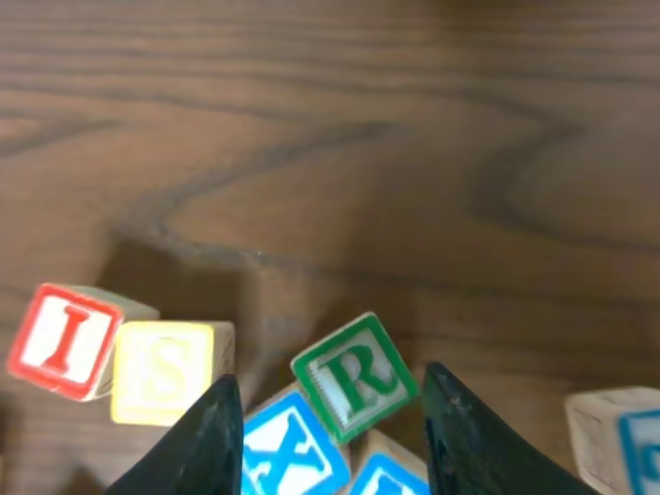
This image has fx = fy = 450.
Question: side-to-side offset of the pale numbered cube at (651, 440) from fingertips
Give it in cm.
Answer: Around 9.6cm to the right.

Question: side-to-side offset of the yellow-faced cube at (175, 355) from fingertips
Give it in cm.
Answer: Around 4.5cm to the left.

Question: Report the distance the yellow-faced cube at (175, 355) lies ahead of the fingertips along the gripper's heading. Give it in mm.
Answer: 40mm forward.

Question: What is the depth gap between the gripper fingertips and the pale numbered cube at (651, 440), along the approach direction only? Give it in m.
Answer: 0.022m ahead.

